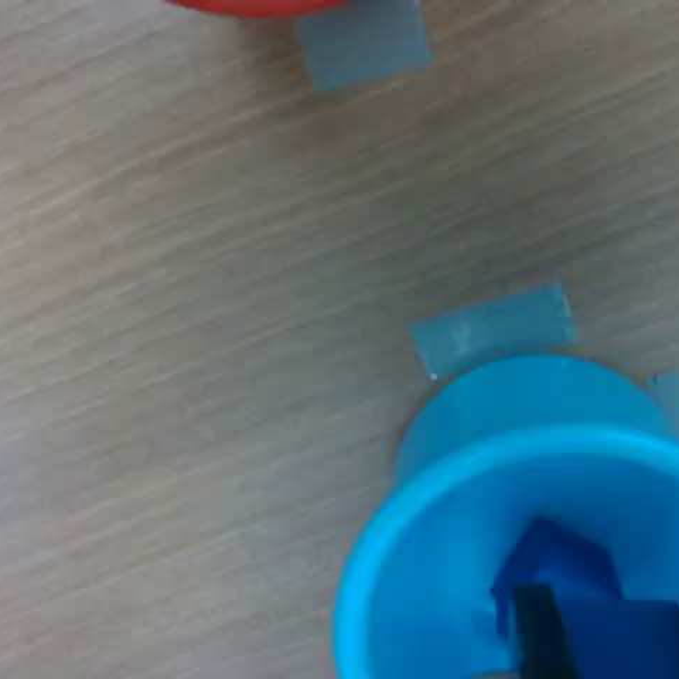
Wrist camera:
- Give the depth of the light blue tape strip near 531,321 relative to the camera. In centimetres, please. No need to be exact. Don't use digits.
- twenty-four centimetres
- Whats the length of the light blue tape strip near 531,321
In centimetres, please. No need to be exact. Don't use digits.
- four centimetres
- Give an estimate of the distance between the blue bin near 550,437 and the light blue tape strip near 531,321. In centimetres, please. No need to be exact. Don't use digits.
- seven centimetres
